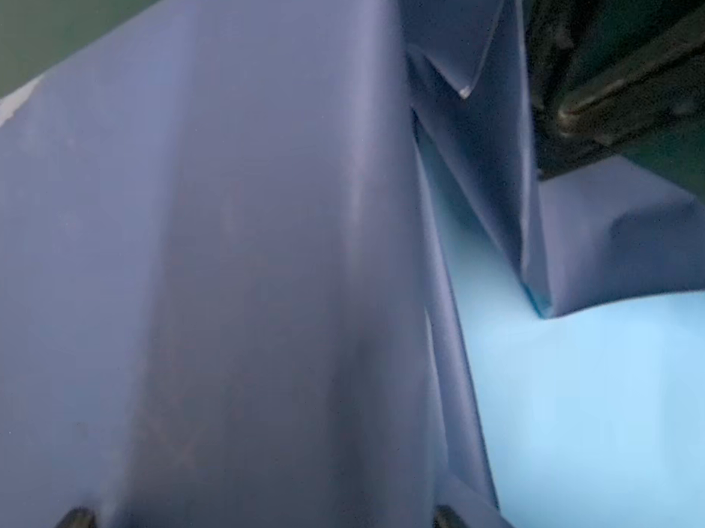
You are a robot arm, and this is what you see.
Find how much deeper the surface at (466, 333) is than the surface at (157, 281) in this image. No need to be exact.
5cm.
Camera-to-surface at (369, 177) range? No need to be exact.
7cm.
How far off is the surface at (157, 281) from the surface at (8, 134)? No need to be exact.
6cm.
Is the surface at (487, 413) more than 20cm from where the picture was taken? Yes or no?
No.
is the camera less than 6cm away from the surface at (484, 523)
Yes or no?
No.
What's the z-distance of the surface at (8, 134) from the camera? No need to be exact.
11cm.
